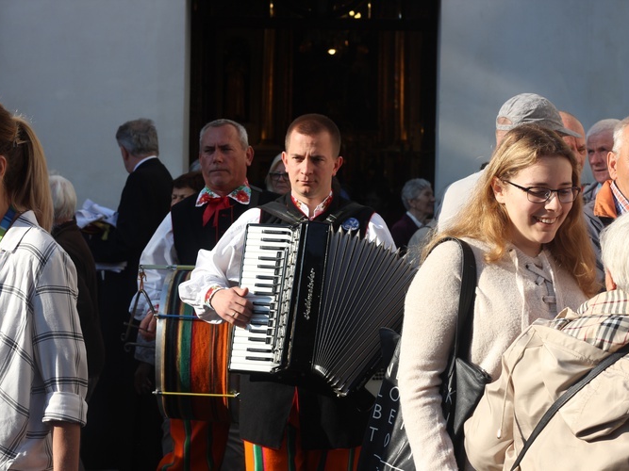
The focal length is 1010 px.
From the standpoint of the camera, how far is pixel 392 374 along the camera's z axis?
319cm

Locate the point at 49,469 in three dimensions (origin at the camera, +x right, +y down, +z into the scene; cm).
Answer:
(-76, 68, 292)

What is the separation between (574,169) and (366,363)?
1308mm

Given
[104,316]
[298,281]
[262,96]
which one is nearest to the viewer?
[298,281]

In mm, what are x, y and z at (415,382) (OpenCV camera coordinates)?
(295, 431, 2955)

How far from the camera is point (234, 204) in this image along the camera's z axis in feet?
18.3

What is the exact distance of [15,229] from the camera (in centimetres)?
300

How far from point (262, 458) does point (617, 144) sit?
2053 mm

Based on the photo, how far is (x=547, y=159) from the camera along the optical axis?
10.1ft

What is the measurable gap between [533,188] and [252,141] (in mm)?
8181

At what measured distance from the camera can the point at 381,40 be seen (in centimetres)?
1098

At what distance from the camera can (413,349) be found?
296 centimetres

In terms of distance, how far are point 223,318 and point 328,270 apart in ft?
1.76

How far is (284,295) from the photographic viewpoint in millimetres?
4059

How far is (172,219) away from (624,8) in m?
4.44

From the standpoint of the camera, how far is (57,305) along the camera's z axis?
291 centimetres

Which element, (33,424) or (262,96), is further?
(262,96)

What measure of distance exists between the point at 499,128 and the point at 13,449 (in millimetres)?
2540

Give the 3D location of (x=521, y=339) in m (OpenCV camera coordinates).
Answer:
(0.54, 0.27, 2.61)

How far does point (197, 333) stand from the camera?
4695 mm

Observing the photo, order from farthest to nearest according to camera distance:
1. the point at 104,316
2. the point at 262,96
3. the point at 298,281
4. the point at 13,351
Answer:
1. the point at 262,96
2. the point at 104,316
3. the point at 298,281
4. the point at 13,351

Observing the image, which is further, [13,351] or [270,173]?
[270,173]
